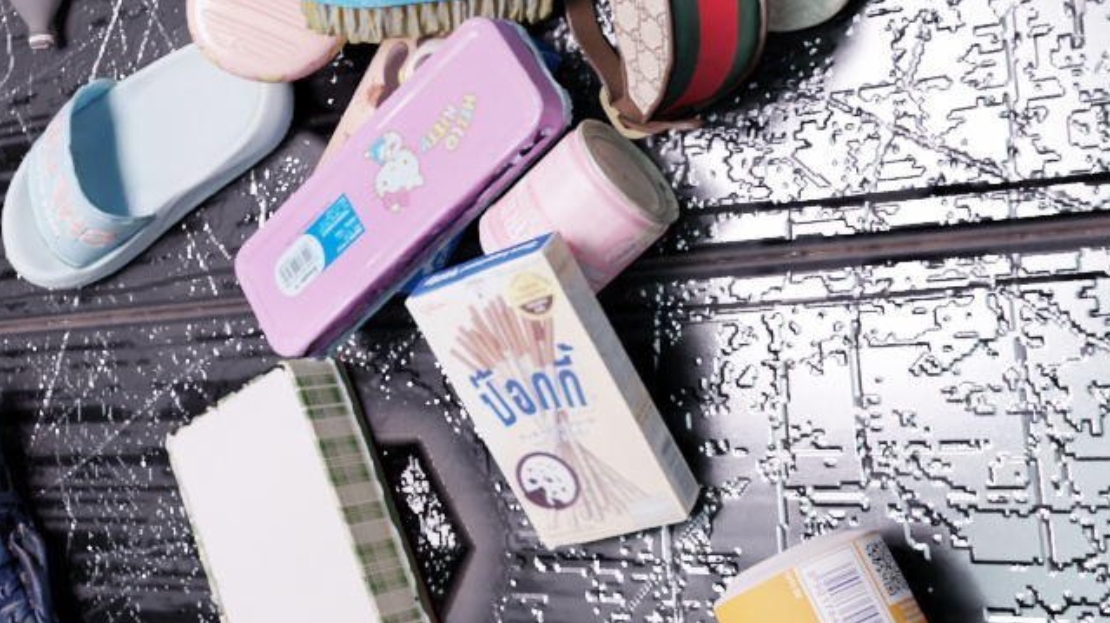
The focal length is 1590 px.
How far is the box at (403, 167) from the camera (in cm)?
82.0
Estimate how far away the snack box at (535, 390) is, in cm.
76.0
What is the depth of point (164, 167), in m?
0.933
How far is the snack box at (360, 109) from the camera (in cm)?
85.8
